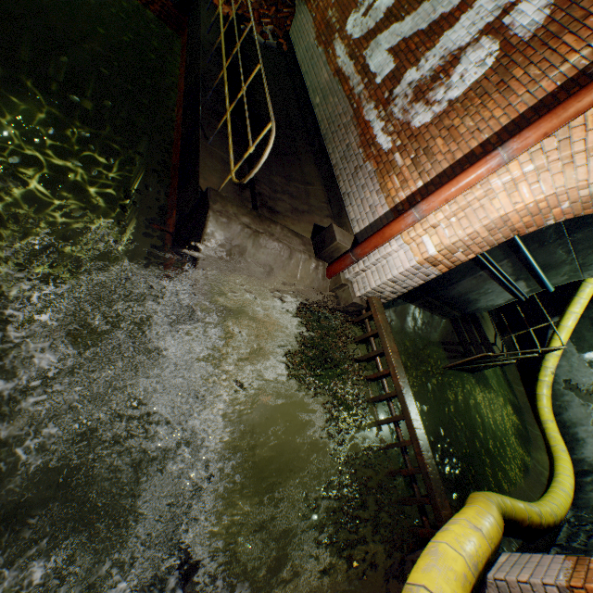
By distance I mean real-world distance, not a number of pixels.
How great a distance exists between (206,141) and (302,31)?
6052 millimetres

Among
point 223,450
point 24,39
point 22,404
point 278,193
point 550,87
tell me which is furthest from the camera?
point 24,39

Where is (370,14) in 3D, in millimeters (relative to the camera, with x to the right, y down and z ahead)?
(1462, -5598, 5883)

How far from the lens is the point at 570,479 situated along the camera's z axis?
7.21 m

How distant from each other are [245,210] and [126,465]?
10.1 ft

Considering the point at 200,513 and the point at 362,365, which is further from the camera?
the point at 362,365

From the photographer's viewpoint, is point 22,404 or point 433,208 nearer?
point 433,208

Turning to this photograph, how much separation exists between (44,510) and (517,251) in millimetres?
9080

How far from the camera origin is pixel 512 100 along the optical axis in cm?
347

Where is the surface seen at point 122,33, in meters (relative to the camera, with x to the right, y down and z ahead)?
(-4.54, -6.86, 7.75)

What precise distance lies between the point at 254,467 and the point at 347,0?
9197 millimetres

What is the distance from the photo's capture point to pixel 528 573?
2.59 meters

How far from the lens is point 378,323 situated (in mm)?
4363

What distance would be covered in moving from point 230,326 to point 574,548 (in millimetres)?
6516

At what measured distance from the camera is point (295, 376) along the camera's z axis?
3.71 meters

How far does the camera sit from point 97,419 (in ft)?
17.9

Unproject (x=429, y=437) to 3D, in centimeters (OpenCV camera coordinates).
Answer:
(236, 251, 526)

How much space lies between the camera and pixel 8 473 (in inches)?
188

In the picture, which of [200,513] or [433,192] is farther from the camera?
[433,192]

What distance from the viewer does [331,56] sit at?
21.5 feet

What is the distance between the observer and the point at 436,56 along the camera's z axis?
443 cm

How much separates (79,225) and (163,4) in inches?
232

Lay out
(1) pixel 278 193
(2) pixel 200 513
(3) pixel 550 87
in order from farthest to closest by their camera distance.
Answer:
1. (1) pixel 278 193
2. (3) pixel 550 87
3. (2) pixel 200 513
